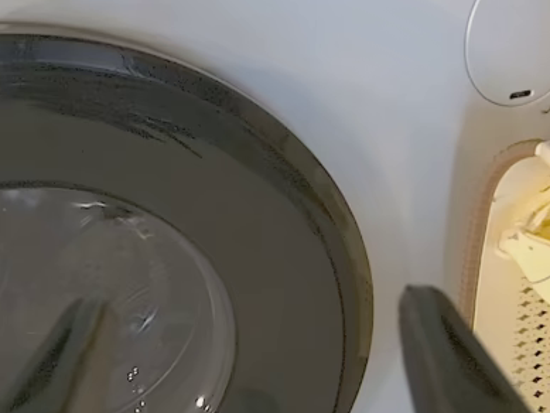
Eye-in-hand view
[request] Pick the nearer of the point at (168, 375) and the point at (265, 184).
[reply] the point at (265, 184)
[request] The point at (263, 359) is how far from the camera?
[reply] 51.0 cm
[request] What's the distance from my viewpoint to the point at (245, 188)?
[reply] 43.1 cm
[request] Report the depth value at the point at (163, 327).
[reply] 51.4 cm
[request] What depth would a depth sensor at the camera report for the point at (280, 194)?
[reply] 43.7 cm
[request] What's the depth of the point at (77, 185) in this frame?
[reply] 41.4 cm
